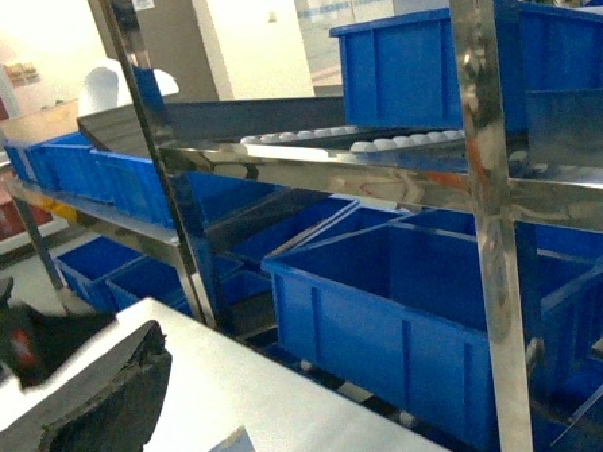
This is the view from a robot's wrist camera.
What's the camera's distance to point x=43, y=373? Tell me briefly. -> Point x=43, y=373 lies at roughly 39.1 cm from the camera.
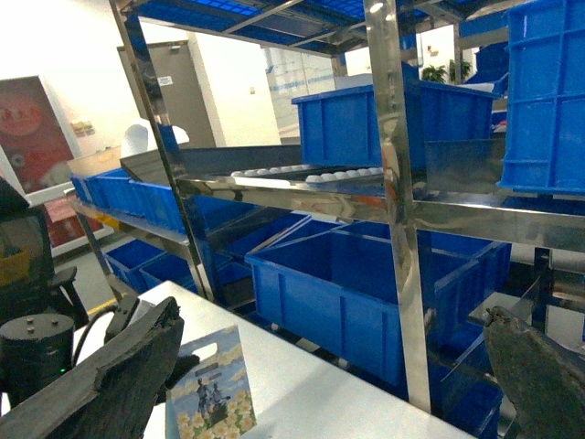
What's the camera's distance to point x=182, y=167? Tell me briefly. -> Point x=182, y=167 lies at roughly 91.0 cm from the camera.
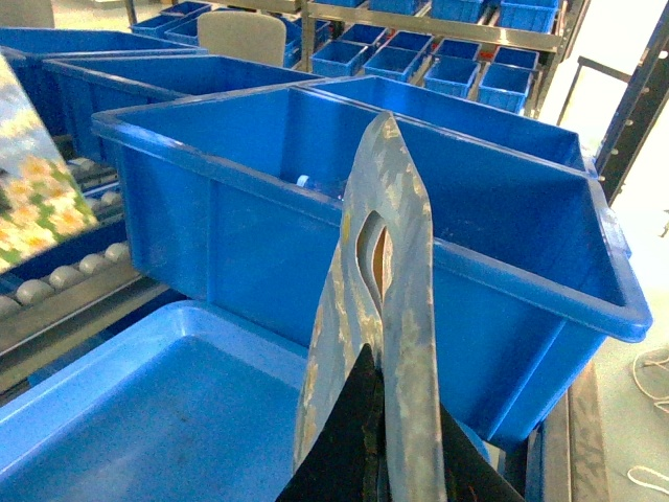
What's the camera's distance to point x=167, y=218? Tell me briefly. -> Point x=167, y=218 lies at roughly 40.1 cm from the camera.
